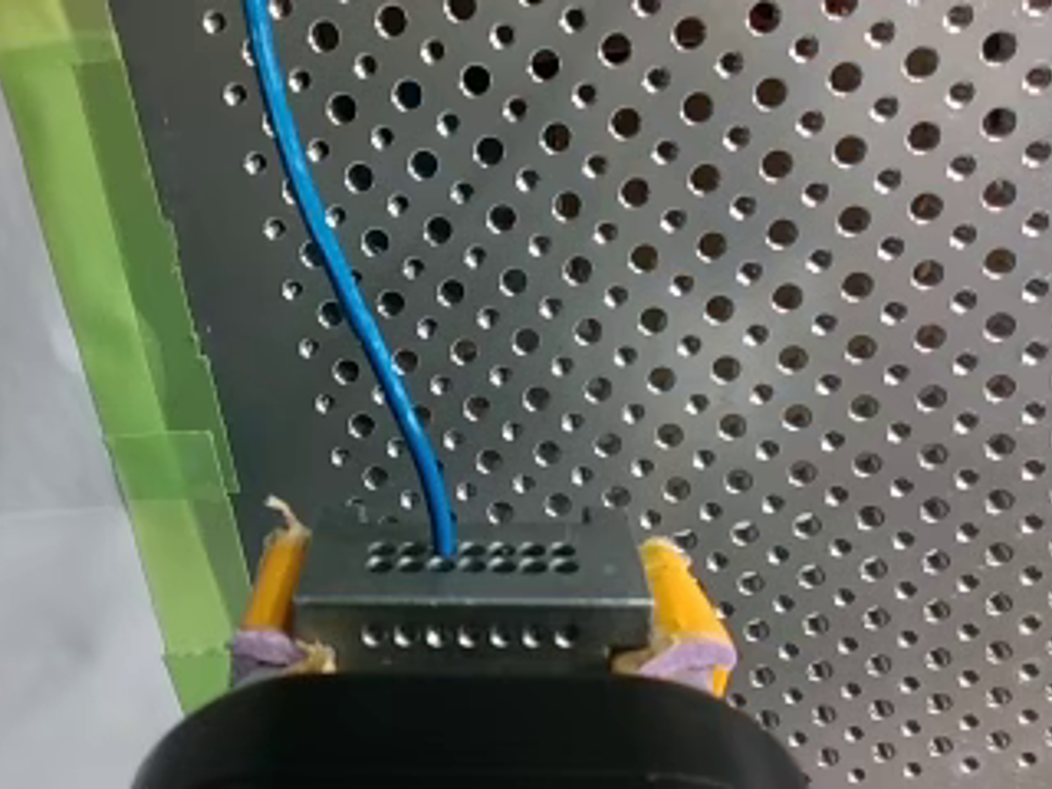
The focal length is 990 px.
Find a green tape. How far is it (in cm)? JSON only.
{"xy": [110, 241], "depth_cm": 30.7}
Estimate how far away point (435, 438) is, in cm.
32.9
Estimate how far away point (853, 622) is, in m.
0.339
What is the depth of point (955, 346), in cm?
29.5
